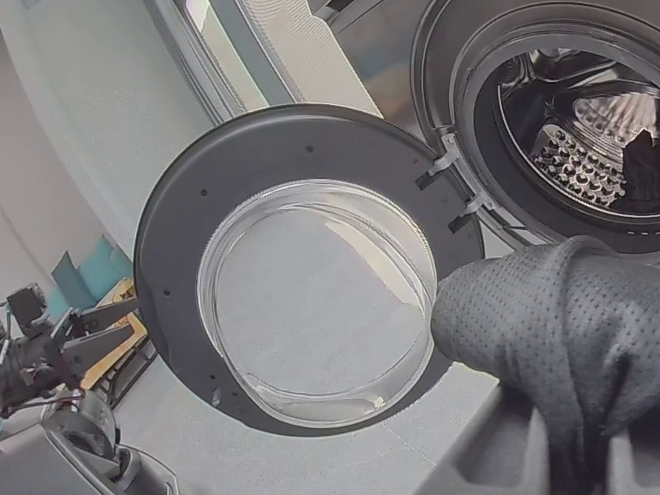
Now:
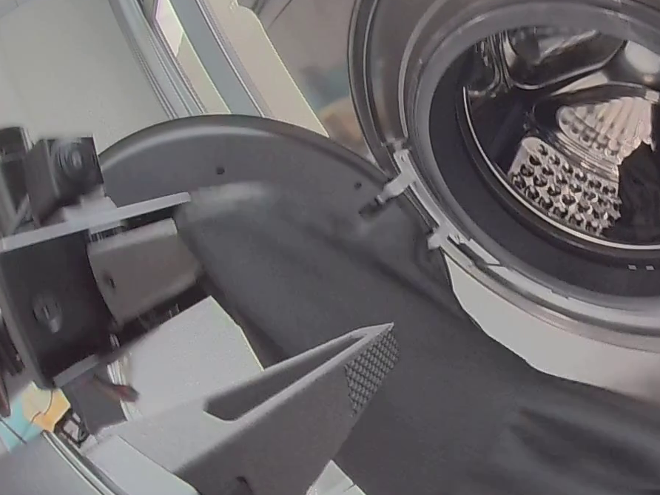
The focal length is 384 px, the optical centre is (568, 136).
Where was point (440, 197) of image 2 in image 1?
[478, 171]
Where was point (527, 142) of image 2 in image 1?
[548, 128]
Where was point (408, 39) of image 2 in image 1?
[460, 51]
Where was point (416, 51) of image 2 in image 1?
[465, 60]
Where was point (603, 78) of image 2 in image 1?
[613, 75]
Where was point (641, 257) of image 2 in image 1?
[638, 225]
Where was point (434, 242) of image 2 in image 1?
[471, 208]
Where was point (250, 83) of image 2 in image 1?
[278, 62]
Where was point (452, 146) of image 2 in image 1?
[488, 131]
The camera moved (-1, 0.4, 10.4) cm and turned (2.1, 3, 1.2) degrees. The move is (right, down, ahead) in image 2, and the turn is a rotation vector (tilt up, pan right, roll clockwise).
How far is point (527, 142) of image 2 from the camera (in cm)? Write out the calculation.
Same point in image 1: (548, 128)
Lens distortion: small
Corrected for the turn = (548, 128) rotated by (-2.1, -3, -1.2) degrees = (528, 143)
Shift in x = 528 - 527 = 1 px, too small to triangulate
Depth by eye ≈ 65.1 cm
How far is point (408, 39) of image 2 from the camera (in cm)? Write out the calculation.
Same point in image 1: (460, 51)
Lens distortion: too large to triangulate
Depth by eye ≈ 28.4 cm
